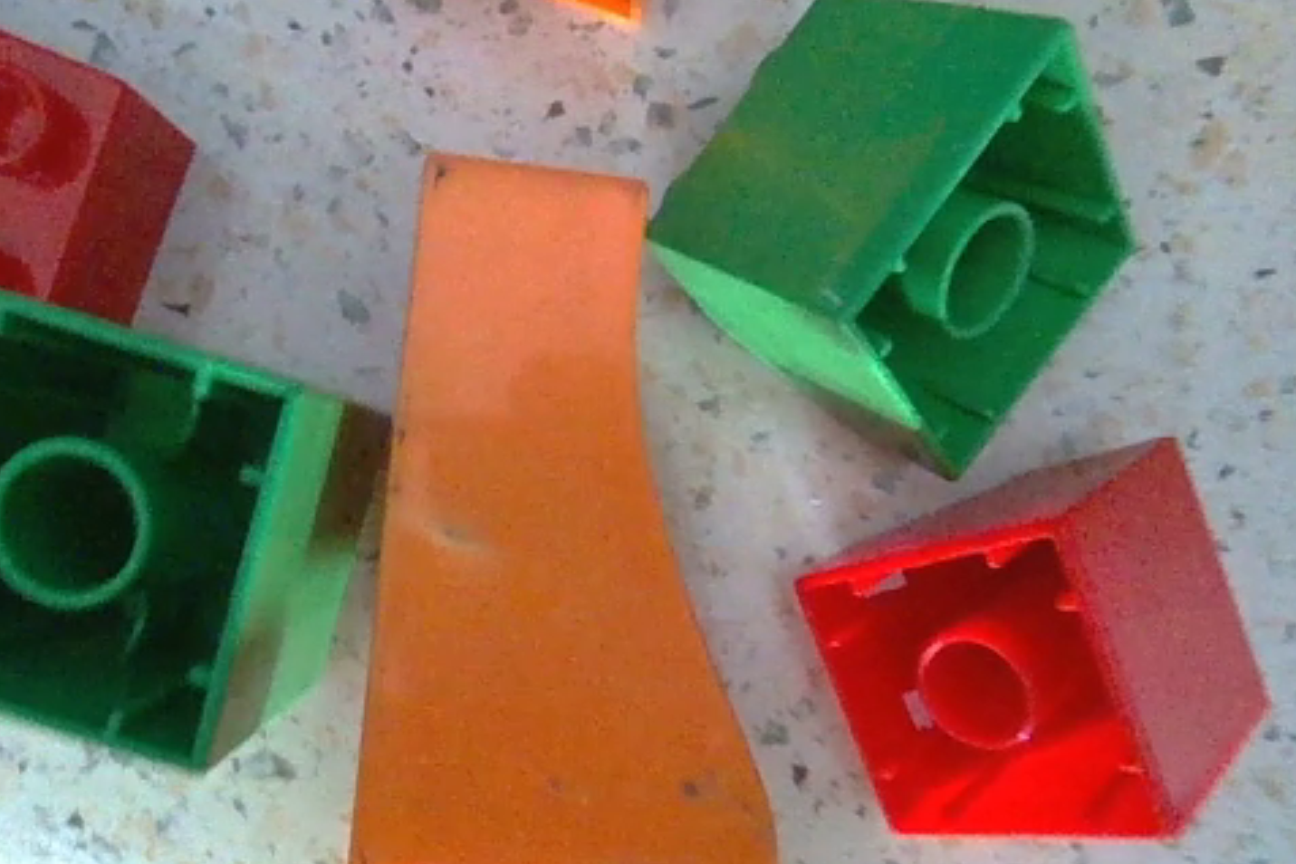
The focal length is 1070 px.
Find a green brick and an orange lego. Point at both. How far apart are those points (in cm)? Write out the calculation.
Green brick: pixel (897, 221), depth ≈ 9.0 cm
Orange lego: pixel (555, 756), depth ≈ 9.3 cm
Offset across the image ≈ 5.4 cm
Depth offset = 9.3 - 9.0 = 0.3 cm
Total distance = √(offset across the image² + depth offset²) = √(5.4² + 0.3²) = 5.4 cm
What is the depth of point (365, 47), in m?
0.12
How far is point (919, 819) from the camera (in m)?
0.12
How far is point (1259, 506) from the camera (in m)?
0.12
